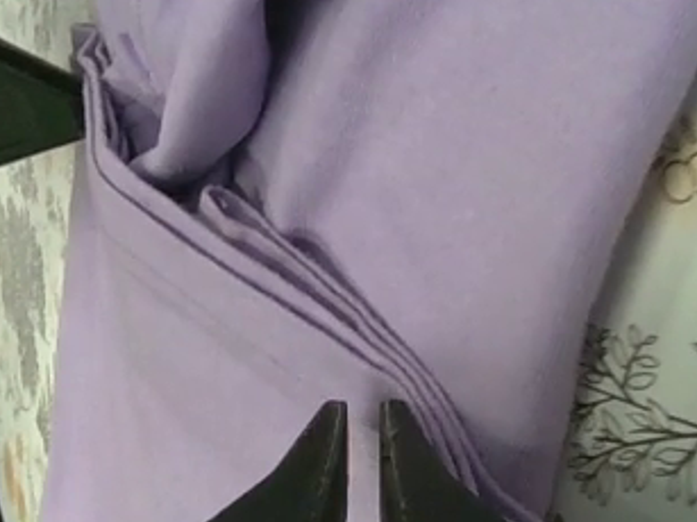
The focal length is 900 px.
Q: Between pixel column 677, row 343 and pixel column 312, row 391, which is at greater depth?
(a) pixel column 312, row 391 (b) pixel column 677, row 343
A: (a)
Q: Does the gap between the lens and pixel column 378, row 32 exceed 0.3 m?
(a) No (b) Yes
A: (a)
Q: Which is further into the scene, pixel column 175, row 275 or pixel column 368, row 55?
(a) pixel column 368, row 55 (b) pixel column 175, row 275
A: (b)
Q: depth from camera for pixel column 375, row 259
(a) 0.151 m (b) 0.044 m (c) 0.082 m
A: (a)
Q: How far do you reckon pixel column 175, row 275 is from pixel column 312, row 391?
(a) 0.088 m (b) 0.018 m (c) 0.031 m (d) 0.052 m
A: (d)
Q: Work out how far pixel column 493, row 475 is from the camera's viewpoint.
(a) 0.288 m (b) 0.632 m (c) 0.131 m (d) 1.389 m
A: (c)
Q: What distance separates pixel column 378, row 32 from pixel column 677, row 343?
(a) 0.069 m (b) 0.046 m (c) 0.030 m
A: (a)
